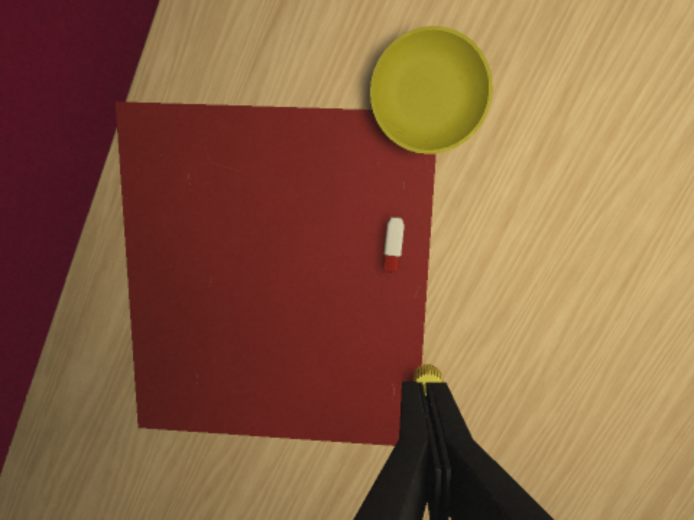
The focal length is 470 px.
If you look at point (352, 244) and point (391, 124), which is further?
point (352, 244)

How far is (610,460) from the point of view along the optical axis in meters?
0.445

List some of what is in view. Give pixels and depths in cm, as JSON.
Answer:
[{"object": "gear", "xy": [427, 374], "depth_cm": 42.1}, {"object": "bowl", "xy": [431, 90], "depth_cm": 38.7}, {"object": "plug", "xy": [393, 243], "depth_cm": 40.9}]

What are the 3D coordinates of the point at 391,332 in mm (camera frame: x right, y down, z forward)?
(42, 69, 438)

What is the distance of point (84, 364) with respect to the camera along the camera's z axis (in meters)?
0.478

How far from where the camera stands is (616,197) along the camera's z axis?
1.297ft

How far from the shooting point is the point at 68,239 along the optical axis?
4.692 ft

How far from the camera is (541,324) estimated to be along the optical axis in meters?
0.424

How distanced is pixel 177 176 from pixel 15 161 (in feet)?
4.206

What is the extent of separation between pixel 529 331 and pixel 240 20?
373 mm

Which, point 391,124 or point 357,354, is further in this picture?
point 357,354

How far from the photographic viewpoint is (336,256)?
428 mm

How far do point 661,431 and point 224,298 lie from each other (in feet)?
1.422

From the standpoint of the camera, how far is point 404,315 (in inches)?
17.07

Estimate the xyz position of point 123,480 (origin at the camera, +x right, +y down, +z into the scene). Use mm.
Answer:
(-235, 233, 502)

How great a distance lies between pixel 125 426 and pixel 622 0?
598 millimetres

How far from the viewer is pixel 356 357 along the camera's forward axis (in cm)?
44.7
